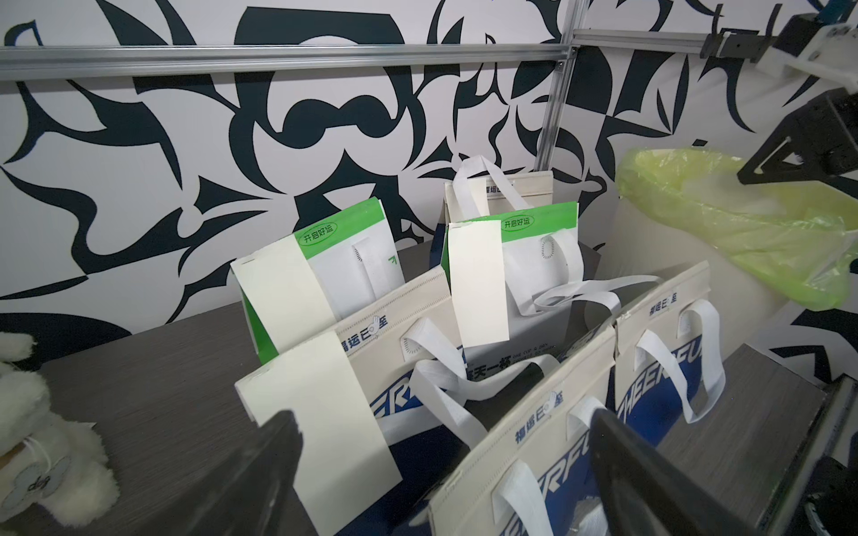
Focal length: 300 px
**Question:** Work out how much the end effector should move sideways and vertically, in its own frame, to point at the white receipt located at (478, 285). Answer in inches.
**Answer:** The gripper should go 1.9 inches to the right and 3.9 inches down.

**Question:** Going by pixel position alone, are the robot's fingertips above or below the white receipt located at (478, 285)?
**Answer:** In the picture, the robot's fingertips are below the white receipt located at (478, 285).

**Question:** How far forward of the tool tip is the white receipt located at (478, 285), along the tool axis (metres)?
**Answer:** That'd be 0.240 metres.

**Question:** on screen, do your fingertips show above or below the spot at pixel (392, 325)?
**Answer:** In the picture, the fingertips are below the spot at pixel (392, 325).

